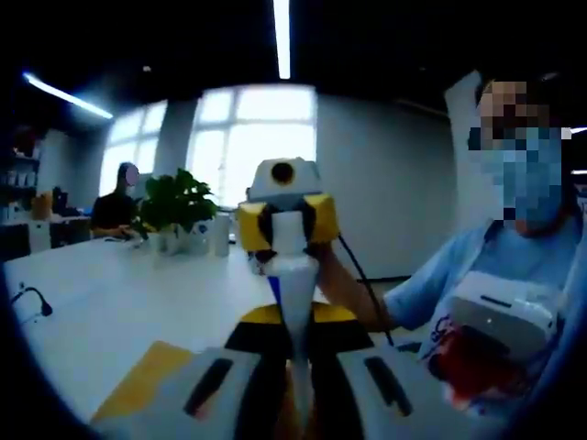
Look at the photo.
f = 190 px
depth to the surface at (275, 192)	0.2 metres
depth of the white cap located at (289, 231)	0.1 metres
the surface at (440, 148) depth estimate	2.3 metres
